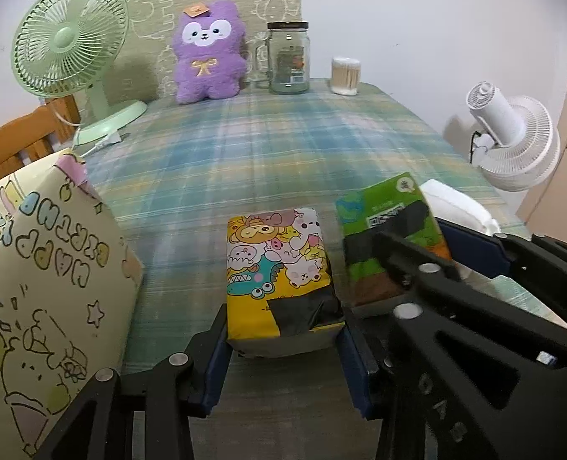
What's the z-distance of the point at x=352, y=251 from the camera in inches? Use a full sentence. The scene depth at the point at x=352, y=251 is 5.0 in.
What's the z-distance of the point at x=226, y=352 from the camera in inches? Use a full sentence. The scene depth at the point at x=226, y=352 is 3.6 in.
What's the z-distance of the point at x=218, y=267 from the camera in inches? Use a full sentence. The scene depth at the point at x=218, y=267 is 6.3 in.
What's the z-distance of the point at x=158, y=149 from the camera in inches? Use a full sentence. The scene depth at the point at x=158, y=149 is 11.3 in.
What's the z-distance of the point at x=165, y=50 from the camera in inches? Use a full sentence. The scene depth at the point at x=165, y=50 is 16.2 in.
